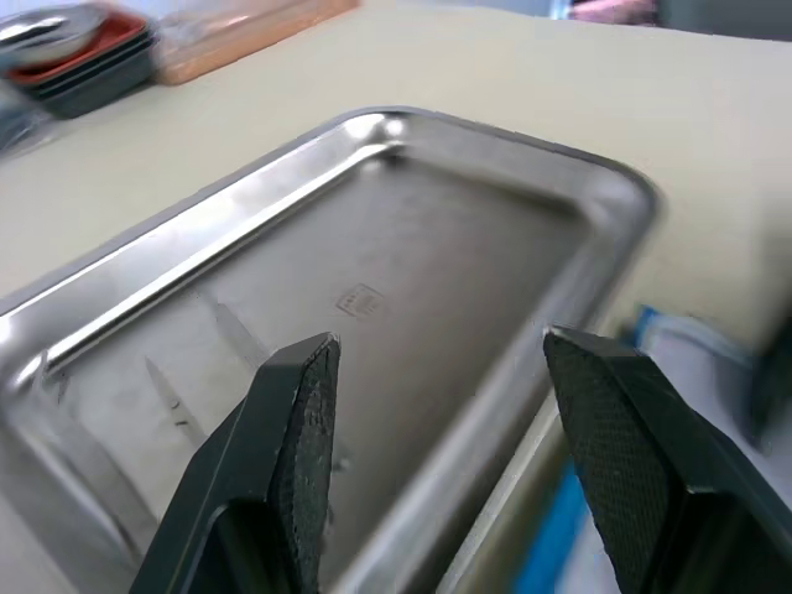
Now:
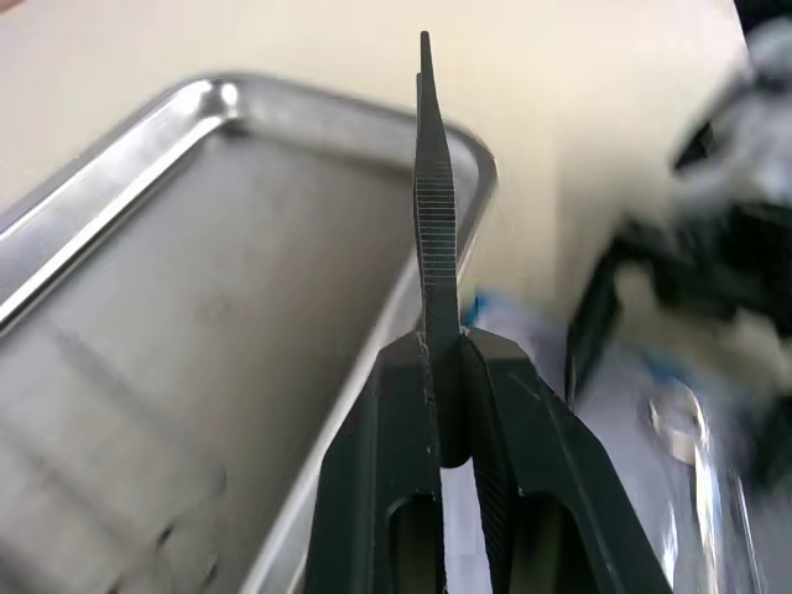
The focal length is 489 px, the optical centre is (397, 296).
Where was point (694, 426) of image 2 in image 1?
out of view
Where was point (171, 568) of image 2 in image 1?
hidden
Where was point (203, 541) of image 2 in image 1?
hidden
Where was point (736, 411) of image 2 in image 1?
out of view
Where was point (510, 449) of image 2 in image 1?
on the gripper
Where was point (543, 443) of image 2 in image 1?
on the gripper
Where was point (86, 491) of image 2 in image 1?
hidden
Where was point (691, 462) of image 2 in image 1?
out of view
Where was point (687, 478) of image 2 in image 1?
out of view
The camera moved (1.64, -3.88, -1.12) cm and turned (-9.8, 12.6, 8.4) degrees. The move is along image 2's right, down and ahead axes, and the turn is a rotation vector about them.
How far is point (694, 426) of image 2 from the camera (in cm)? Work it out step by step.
Same point in image 1: out of view, so can't triangulate
Depth ≈ 20.1 cm
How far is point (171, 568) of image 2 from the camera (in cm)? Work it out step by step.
Same point in image 1: hidden, so can't triangulate
Depth ≈ 17.7 cm
